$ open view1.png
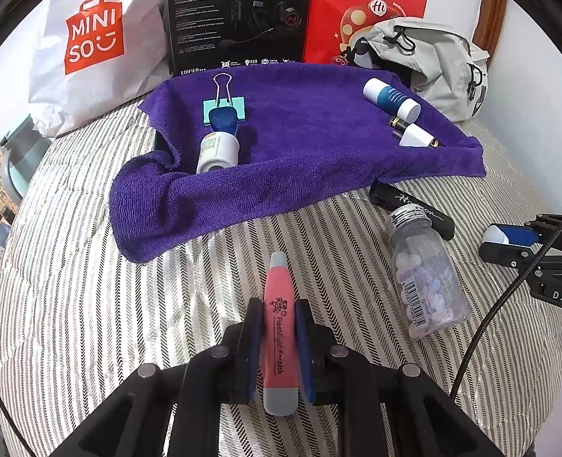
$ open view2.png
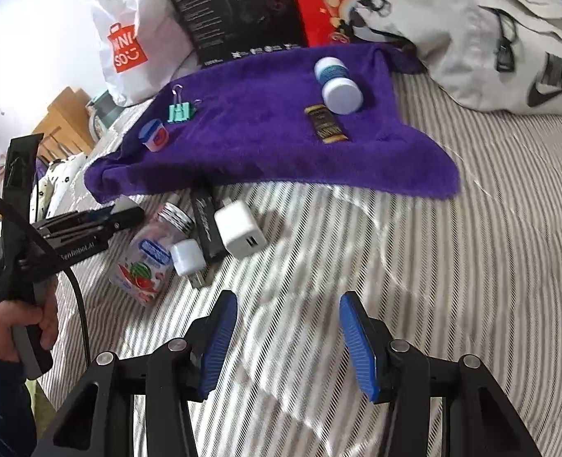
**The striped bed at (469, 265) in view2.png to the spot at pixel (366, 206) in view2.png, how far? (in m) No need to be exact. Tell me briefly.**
About 0.09 m.

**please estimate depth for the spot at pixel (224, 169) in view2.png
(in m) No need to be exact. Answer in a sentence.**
The spot at pixel (224, 169) in view2.png sits about 0.20 m away.

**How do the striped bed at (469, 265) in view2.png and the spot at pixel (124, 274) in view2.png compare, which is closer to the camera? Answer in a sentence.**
The striped bed at (469, 265) in view2.png is closer to the camera.

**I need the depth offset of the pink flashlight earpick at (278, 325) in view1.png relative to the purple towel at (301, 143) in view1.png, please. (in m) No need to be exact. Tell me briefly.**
Close to -0.10 m.

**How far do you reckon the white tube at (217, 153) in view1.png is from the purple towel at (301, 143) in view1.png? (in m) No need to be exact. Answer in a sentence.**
The distance is about 0.09 m.

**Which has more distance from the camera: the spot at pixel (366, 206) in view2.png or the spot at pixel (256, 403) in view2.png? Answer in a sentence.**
It would be the spot at pixel (366, 206) in view2.png.

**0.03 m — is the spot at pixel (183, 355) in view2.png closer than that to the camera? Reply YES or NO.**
NO.

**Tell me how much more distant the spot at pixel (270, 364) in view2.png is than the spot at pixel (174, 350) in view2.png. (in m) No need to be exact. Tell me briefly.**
Something like 0.07 m.

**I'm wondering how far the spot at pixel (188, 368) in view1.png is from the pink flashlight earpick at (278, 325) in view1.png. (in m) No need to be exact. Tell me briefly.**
0.05 m or so.

